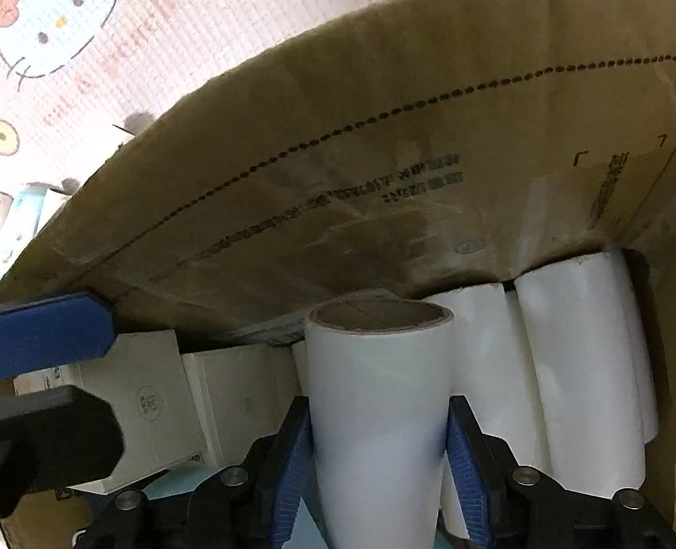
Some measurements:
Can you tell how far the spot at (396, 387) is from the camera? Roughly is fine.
Looking through the camera, the spot at (396, 387) is about 9 cm away.
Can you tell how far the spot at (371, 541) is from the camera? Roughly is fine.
Looking through the camera, the spot at (371, 541) is about 9 cm away.
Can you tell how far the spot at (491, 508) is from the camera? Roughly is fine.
Looking through the camera, the spot at (491, 508) is about 6 cm away.
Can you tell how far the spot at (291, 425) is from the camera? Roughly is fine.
Looking through the camera, the spot at (291, 425) is about 10 cm away.
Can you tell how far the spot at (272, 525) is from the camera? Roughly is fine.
Looking through the camera, the spot at (272, 525) is about 6 cm away.
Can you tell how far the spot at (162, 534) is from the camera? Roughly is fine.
Looking through the camera, the spot at (162, 534) is about 6 cm away.
